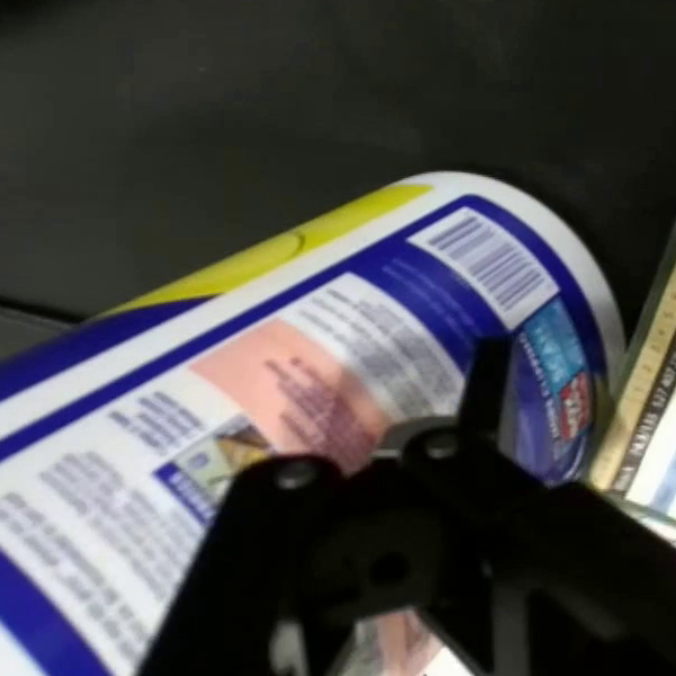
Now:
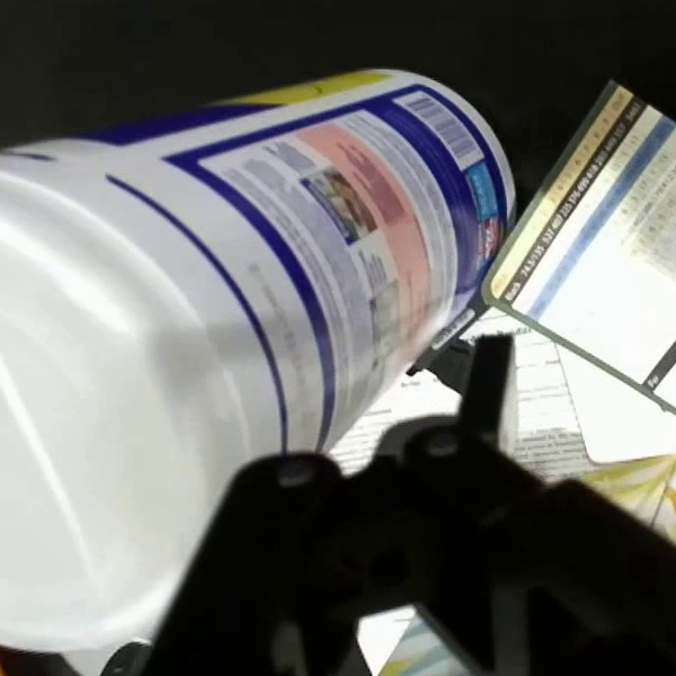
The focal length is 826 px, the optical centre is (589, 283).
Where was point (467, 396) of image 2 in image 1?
on the gripper
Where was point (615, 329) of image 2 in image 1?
out of view
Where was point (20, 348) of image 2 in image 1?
out of view
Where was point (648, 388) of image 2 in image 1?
out of view
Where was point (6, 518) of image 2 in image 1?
out of view
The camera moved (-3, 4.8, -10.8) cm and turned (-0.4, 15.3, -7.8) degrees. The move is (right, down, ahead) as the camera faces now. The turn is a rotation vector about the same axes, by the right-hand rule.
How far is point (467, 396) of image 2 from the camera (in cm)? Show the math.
Match in image 1: it moves with the camera, so can't triangulate
Depth ~ 13.1 cm
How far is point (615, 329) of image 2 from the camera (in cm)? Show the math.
Match in image 1: out of view, so can't triangulate
Depth ~ 35.0 cm
